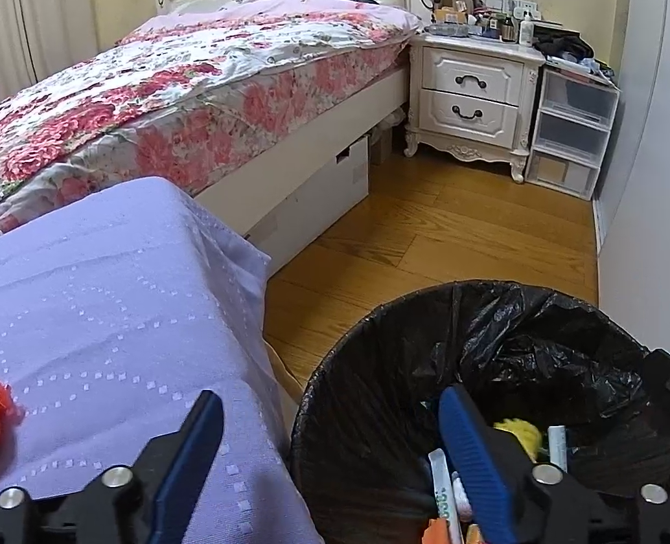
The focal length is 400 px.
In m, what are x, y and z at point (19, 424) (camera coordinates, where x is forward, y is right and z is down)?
(0.134, -0.151, 0.070)

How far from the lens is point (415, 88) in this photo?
1.50 metres

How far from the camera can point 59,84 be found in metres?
0.98

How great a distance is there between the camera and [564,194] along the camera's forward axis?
4.849 ft

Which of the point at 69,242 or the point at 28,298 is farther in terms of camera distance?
the point at 69,242

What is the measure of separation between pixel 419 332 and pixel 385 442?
8.6 cm

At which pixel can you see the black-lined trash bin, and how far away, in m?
(520, 328), 0.281 m

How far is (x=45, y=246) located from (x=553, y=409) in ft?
1.37

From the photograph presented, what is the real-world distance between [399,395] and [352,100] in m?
1.09

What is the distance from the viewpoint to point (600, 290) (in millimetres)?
1020

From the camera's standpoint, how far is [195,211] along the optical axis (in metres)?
0.32

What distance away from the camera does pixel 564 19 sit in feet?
4.35

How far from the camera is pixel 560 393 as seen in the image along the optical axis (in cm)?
26.2

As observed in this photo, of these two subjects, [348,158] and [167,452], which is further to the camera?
[348,158]

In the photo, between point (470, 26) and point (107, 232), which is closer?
point (107, 232)

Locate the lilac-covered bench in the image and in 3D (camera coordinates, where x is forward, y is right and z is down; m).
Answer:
(80,328), at (0.180, -0.136, 0.028)

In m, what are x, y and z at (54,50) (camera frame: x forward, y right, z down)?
(1.969, -1.975, -1.616)

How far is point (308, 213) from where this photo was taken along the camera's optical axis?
3.880 feet

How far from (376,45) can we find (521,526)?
1349 millimetres
